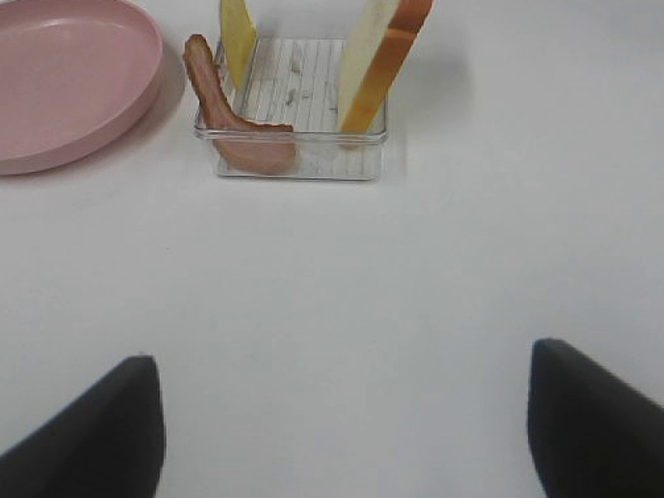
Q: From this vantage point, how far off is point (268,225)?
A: 45.3 centimetres
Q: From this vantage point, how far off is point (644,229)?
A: 44.2 centimetres
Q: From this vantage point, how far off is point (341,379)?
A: 38.2 centimetres
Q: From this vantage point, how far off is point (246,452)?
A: 35.8 centimetres
